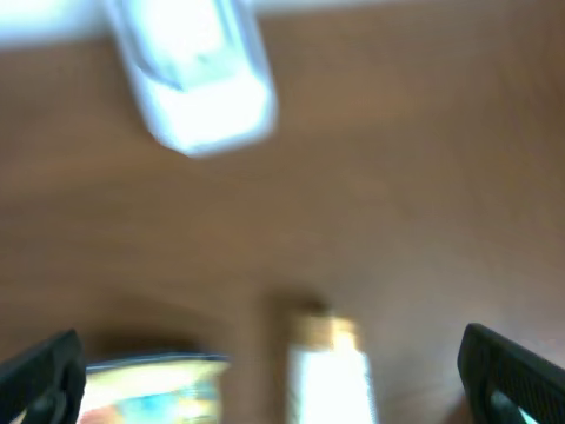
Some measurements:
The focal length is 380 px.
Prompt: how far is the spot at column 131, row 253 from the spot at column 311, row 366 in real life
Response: Somewhere around 175 mm.

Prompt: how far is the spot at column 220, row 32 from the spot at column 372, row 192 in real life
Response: Somewhere around 198 mm.

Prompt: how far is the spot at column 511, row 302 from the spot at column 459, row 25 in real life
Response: Somewhere around 311 mm.

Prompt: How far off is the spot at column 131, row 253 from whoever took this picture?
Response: Maybe 324 mm.

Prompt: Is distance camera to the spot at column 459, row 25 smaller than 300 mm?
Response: No.

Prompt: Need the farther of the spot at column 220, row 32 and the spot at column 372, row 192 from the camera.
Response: It's the spot at column 372, row 192.

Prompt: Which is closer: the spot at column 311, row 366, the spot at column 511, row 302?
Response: The spot at column 311, row 366, it seems.

